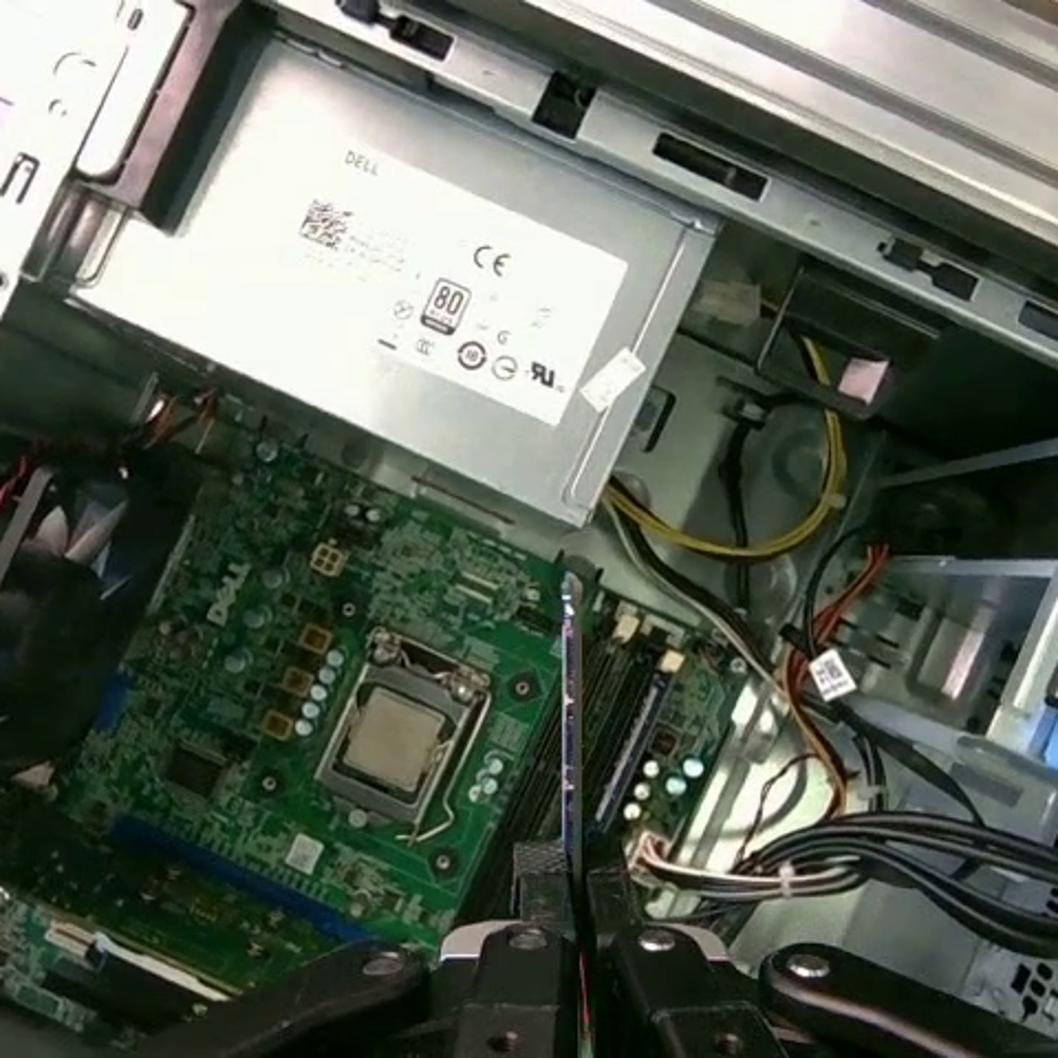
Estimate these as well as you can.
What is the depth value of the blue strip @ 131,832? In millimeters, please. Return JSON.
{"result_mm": 333}
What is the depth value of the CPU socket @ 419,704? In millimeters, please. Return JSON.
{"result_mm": 338}
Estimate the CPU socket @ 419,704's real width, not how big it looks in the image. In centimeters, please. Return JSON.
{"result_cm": 4.8}
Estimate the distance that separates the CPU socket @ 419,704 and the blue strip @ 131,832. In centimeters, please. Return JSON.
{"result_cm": 12.1}
